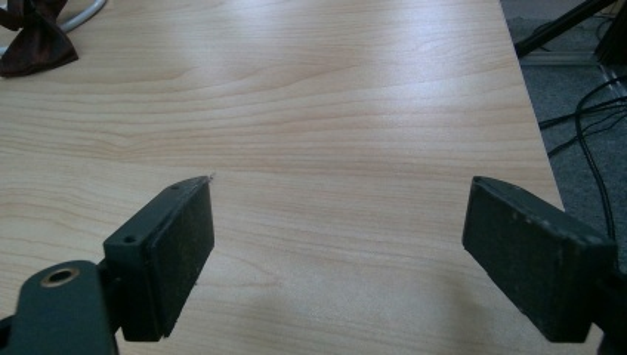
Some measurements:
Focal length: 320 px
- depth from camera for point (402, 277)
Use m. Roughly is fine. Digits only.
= 0.12
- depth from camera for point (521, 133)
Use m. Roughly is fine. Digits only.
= 0.15
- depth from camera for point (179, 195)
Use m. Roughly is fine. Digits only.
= 0.08
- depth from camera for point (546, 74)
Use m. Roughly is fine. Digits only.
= 1.18
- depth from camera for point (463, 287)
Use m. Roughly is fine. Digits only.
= 0.11
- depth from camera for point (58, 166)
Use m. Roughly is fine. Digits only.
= 0.18
